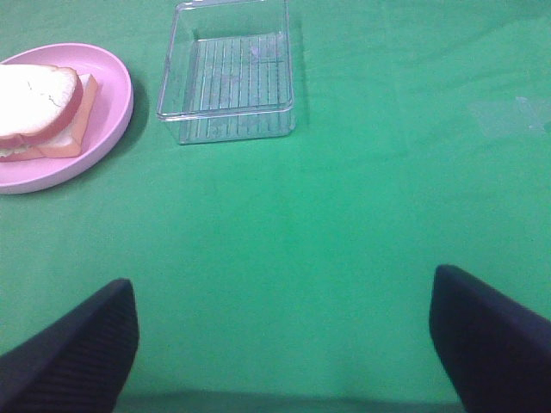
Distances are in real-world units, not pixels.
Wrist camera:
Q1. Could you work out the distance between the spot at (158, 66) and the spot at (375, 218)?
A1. 32.1 cm

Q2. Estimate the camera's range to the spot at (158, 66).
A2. 52.0 cm

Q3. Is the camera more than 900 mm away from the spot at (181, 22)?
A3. No

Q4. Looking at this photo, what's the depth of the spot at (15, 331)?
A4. 35.0 cm

